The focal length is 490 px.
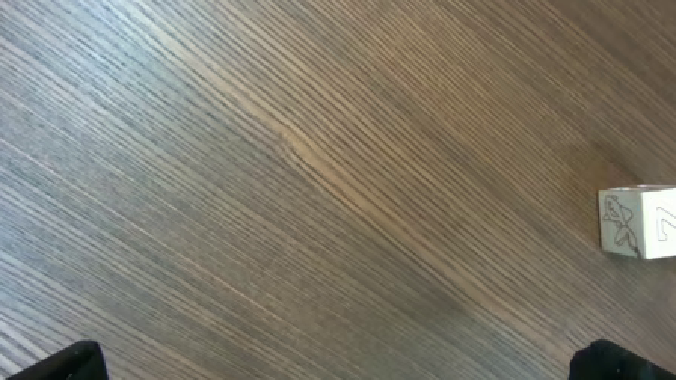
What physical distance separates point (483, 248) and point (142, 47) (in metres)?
0.172

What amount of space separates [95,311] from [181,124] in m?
0.083

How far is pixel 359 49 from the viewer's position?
0.215m

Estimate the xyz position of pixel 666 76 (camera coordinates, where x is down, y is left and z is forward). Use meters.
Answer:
(-0.058, -0.166, 0.241)

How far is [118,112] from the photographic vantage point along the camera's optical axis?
199 millimetres

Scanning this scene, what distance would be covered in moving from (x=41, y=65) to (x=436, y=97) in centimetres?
16.4

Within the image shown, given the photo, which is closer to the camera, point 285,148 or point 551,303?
point 285,148

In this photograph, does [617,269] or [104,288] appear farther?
[617,269]

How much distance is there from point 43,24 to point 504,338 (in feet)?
0.788

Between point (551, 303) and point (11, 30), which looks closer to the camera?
point (11, 30)

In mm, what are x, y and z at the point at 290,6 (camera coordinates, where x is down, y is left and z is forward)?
(-78, 20, 210)

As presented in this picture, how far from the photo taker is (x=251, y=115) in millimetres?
208

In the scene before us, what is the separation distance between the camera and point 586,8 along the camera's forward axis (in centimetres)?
23.3

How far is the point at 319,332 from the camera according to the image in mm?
215

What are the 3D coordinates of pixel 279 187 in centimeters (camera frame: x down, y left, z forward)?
(-0.1, 2.5, 21.1)

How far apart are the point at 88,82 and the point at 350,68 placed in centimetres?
10.7

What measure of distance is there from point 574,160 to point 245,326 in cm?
17.2

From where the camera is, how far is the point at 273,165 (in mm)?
210

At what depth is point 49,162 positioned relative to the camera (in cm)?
19.5

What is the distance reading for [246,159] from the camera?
0.684 ft

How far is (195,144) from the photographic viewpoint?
8.06 inches
